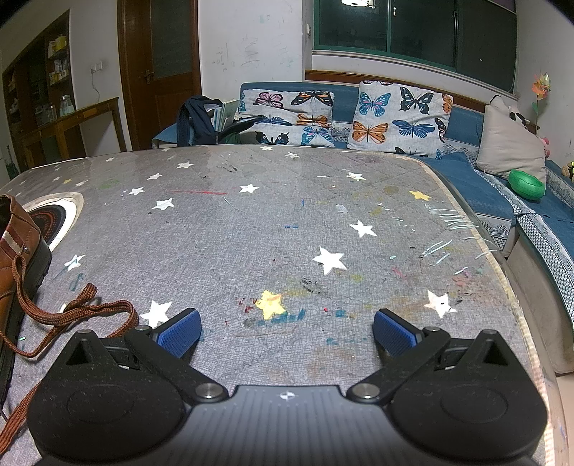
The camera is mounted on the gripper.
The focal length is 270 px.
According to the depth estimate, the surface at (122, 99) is six feet from the camera.
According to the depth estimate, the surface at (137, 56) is five feet from the camera.
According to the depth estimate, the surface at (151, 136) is seven feet from the camera.
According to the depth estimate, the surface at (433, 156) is four feet from the camera.
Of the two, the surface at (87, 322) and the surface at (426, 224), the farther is the surface at (426, 224).
